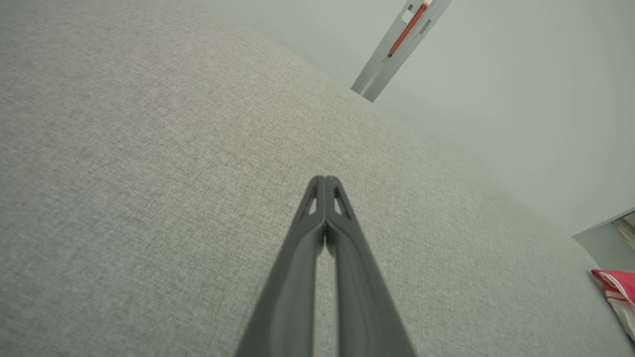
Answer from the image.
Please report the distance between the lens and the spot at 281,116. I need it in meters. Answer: Somewhere near 0.249m.
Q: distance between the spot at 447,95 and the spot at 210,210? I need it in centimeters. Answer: Roughly 70.0cm.
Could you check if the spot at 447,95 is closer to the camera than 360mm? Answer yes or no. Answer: no
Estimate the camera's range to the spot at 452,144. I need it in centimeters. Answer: The depth is 74.2cm.
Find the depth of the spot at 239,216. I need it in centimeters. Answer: About 16.3cm.
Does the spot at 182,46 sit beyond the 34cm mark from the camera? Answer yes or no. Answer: no
